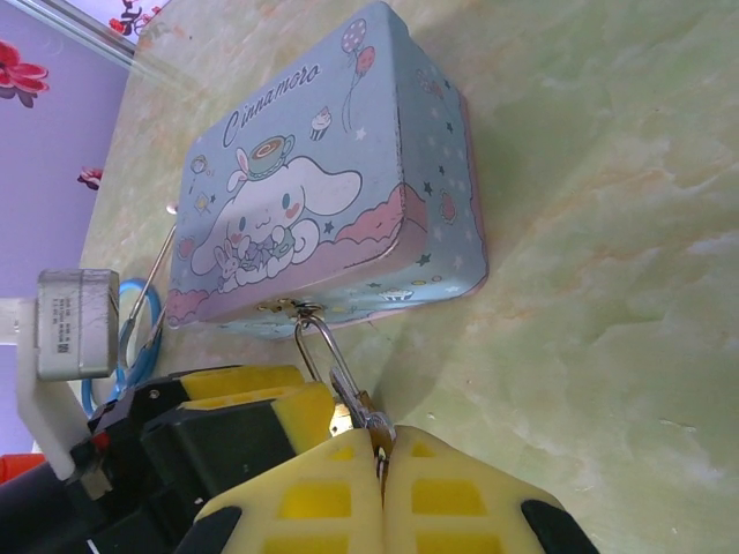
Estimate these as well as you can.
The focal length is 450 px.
Is the spot at pixel (35,346) more distant from the camera than 40 centimeters?
Answer:
No
what is distance of the spot at pixel (179,151) to the camera
(Unit: cm) Round it. Answer in a sentence.
Answer:
The spot at pixel (179,151) sits about 50 centimeters away.
The spot at pixel (127,375) or the spot at pixel (87,217): which one is farther away from the camera? Tell me briefly.
Answer:
Farther: the spot at pixel (87,217)
